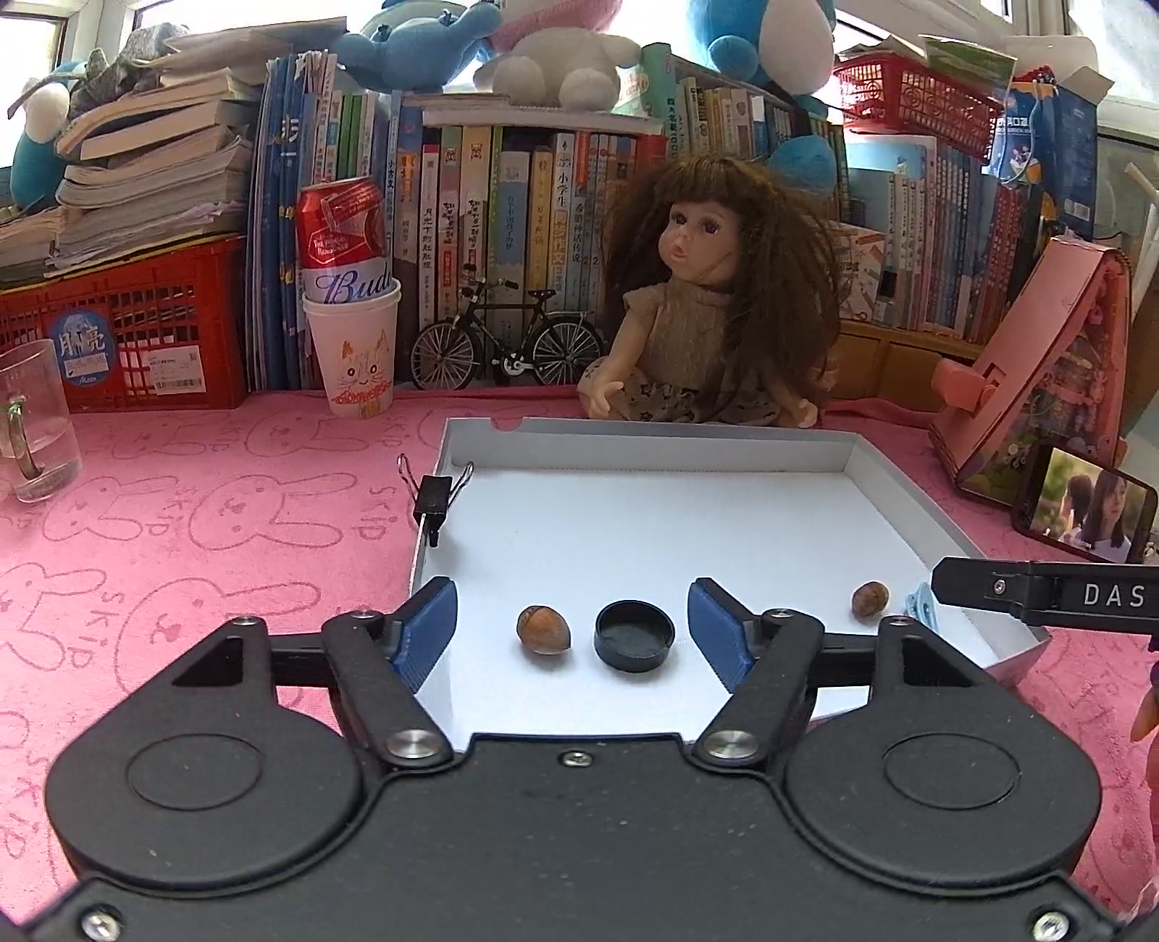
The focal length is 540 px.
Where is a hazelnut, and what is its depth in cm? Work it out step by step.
Pixel: (544, 629)
Opposite edges: (516, 630), (569, 630)
Span in the image = 569 − 516 = 53 px
Real span ≈ 2.2 cm
Depth = focal length × real span / span in the image = 540 × 2.2 / 53 = 22.4 cm
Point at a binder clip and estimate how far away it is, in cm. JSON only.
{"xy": [433, 498], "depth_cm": 25.0}
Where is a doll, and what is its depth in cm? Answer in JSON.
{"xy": [707, 305], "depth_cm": 38.5}
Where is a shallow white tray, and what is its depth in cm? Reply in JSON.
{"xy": [653, 443], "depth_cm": 35.4}
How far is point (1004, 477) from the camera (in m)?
0.354
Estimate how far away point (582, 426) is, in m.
0.347
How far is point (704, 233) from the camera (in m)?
0.357
